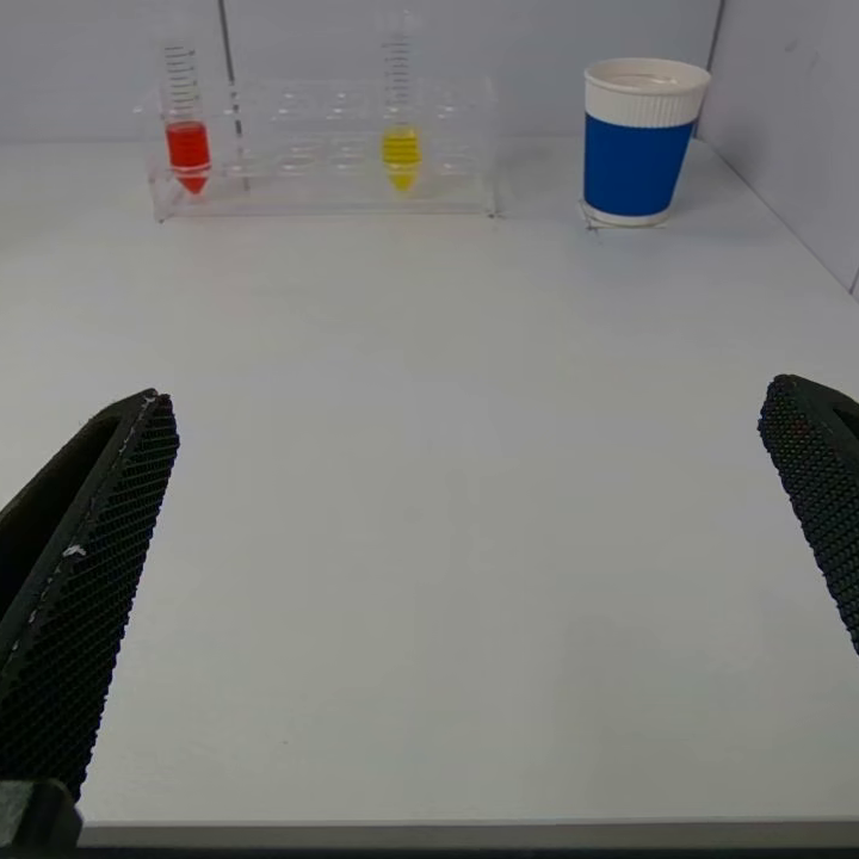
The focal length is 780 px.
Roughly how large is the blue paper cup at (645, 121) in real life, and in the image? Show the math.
True size: about 11.1 cm
Opposite edges: (644, 226), (647, 59)
Apparent size = sqrt((647 - 644)^2 + (226 - 59)^2) = 167 px
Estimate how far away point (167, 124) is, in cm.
50.6
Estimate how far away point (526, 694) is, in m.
0.240
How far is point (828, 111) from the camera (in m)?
0.466
